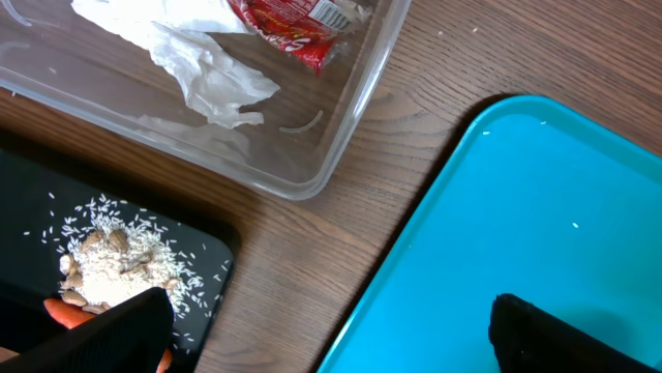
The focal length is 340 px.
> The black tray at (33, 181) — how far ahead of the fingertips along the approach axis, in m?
approx. 0.198 m
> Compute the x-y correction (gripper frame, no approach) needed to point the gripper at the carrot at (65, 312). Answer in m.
0.256 m left, 0.177 m down
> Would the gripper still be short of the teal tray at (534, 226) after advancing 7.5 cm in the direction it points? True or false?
true
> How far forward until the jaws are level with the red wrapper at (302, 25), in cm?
approx. 17.8 cm
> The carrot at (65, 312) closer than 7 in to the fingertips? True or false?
false
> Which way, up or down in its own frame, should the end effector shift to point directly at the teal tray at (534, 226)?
down
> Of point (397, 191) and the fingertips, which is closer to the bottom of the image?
the fingertips
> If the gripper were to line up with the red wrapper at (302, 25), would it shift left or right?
left
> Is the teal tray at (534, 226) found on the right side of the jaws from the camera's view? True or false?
true
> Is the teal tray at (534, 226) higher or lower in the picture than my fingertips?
higher
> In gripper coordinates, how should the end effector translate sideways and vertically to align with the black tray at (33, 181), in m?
0.267 m left, 0.055 m down
